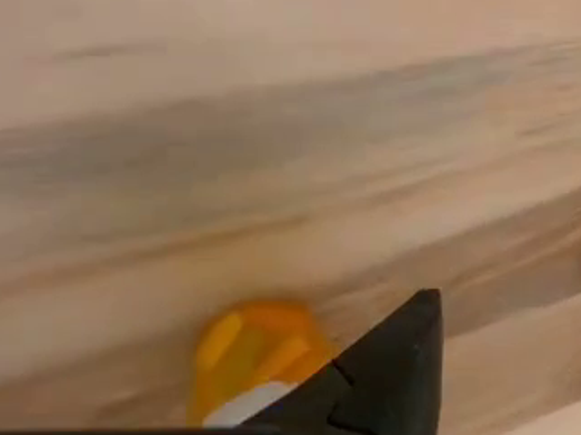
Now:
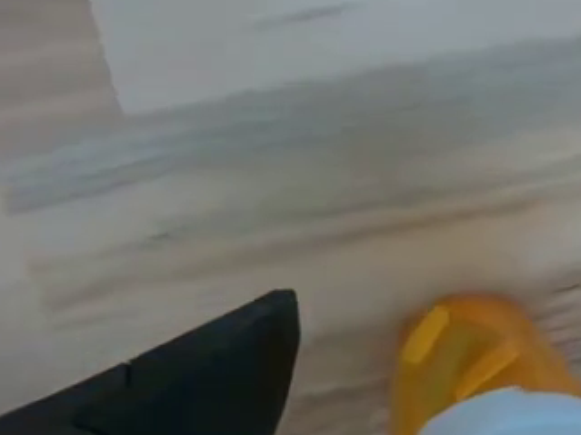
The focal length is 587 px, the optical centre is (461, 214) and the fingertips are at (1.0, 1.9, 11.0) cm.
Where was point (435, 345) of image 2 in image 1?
[230, 347]
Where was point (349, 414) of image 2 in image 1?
[152, 412]
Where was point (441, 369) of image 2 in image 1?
[238, 365]
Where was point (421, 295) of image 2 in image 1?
[214, 303]
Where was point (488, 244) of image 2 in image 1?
[274, 256]
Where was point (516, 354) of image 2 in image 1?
[305, 349]
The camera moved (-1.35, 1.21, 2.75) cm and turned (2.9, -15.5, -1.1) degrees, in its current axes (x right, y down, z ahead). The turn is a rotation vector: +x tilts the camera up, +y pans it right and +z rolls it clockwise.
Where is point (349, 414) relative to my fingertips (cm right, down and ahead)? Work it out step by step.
In image 1: (152, 412)
Lens distortion: small, but there's too little parallax to triangulate reliably
Estimated depth ≈ 14.5 cm
Right of the camera = (x − centre x) × depth / focal length = (349 − 461) × 14.5 / 587 = -2.8 cm
Down from the camera = (y − centre y) × depth / focal length = (414 − 214) × 14.5 / 587 = 4.9 cm
From the fingertips = (right, down, depth) − fingertips = (-2.8, 4.9, 14.5) − (1.0, 1.9, 11.0) = (-3.8, 3.0, 3.5) cm
Between the fingers? no
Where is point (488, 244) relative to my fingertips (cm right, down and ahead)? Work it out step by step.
In image 1: (274, 256)
Lens distortion: small
Without the rotation = (274, 256) rotated by (-2.9, 15.5, 1.1) degrees = (437, 282)
Parallax in x = 437 − 488 = -51 px
Pixels from centre = 437 − 461 = -24 px
Depth = (focal length × move right − pixels from centre × move ahead) / parallax = (587 × (-1.35) − (-24) × 2.75) / (-51) = (-792.45 − (-66)) / (-51) = -726.45 / (-51) = 14.2 cm
Right of the camera = (x − centre x) × depth / focal length = (488 − 461) × 14.2 / 587 = 0.7 cm
Down from the camera = (y − centre y) × depth / focal length = (244 − 214) × 14.2 / 587 = 0.7 cm
From the fingertips = (right, down, depth) − fingertips = (0.7, 0.7, 14.2) − (1.0, 1.9, 11.0) = (-0.3, -1.2, 3.2) cm
Between the fingers? no
